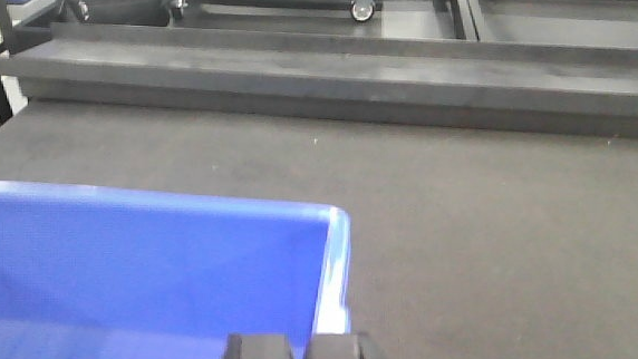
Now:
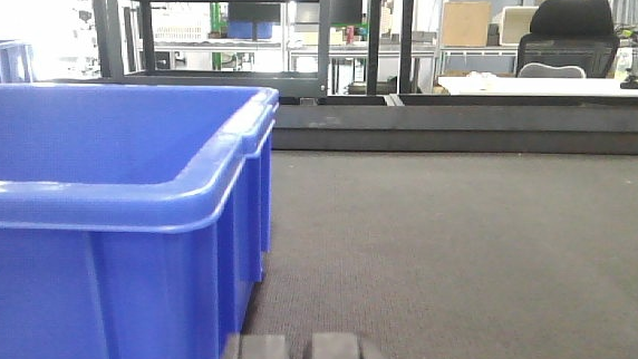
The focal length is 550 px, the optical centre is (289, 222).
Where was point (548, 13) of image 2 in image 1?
out of view
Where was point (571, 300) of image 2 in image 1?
out of view
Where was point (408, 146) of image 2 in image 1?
[482, 124]
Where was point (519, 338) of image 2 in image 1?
out of view
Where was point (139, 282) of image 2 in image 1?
out of view
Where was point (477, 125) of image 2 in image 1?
[566, 107]
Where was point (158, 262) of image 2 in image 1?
out of view
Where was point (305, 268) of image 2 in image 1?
out of view
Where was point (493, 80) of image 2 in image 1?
out of view
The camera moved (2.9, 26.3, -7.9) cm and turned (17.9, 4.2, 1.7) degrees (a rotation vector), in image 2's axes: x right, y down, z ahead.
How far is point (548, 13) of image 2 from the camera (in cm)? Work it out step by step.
Match in image 1: out of view, so can't triangulate
Estimated depth ≈ 291.2 cm
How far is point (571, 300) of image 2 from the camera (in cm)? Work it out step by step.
Match in image 1: out of view, so can't triangulate
Estimated depth ≈ 48.0 cm
